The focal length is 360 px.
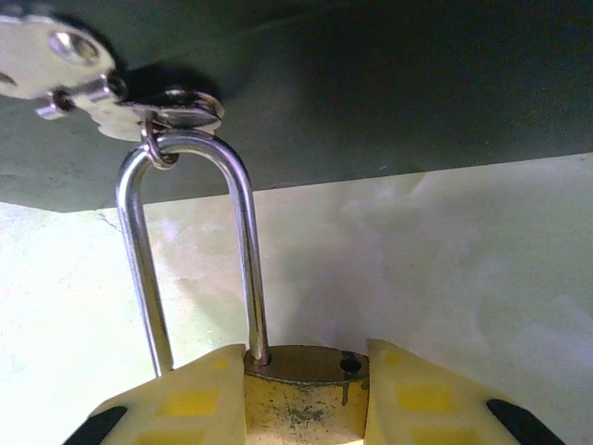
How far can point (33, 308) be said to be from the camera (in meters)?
0.157

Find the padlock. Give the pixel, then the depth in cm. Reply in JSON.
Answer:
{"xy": [301, 371], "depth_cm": 7.9}

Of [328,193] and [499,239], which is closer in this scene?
[499,239]

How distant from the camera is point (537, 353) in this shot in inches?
3.27

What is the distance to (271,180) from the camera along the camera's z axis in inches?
4.16

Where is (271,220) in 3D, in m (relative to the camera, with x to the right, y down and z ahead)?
(-0.009, -0.001, 0.116)

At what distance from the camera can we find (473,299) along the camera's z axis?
0.090 metres

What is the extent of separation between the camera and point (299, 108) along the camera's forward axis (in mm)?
65

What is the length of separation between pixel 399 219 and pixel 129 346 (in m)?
0.107

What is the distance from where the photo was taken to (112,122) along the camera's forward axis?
0.214 feet

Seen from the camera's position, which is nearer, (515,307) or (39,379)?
(515,307)

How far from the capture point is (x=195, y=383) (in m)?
0.073

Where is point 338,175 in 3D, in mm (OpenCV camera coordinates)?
(11, -13, 103)

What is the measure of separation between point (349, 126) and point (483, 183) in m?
0.044

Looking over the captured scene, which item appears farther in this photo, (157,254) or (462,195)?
(157,254)

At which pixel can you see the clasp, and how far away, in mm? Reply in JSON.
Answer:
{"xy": [177, 111], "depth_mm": 61}

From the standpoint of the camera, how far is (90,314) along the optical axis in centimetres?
14.2

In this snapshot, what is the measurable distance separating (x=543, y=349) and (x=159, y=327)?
0.089 m

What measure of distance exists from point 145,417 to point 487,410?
0.190 ft
